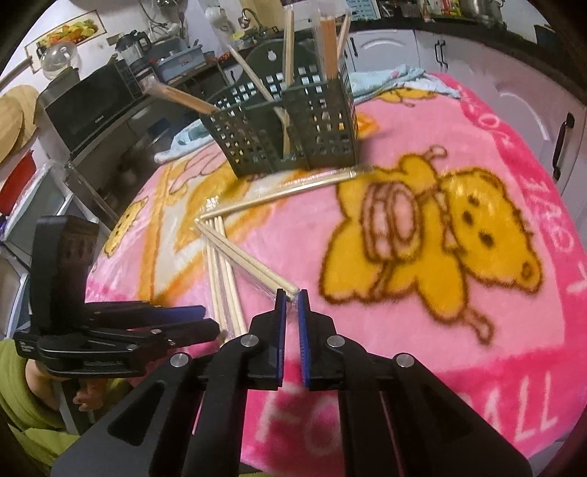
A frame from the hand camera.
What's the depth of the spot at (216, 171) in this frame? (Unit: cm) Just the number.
35.7
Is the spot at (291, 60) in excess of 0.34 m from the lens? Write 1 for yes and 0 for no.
0
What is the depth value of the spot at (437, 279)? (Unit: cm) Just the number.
14.1
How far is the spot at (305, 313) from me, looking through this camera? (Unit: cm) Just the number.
10.0
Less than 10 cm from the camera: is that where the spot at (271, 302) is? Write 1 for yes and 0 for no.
0
